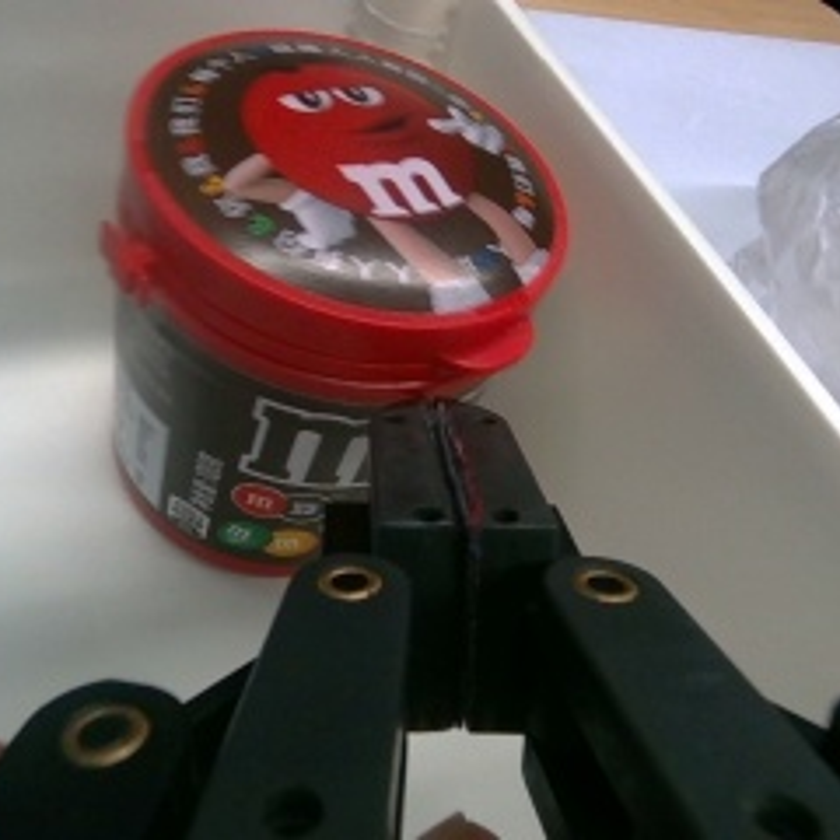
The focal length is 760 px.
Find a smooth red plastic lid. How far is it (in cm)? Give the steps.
Position in the image: (337, 232)
Edges: (128, 150), (544, 288)
Span in pixels = √((544 − 128)² + (288 − 150)²) = 438 px
Real span ≈ 5.8 cm
Distance = focal length × real span ÷ span in pixels = 760 × 5.8 ÷ 438 = 10.1 cm
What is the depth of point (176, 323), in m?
0.103
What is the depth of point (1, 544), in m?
0.137
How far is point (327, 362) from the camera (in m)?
0.099
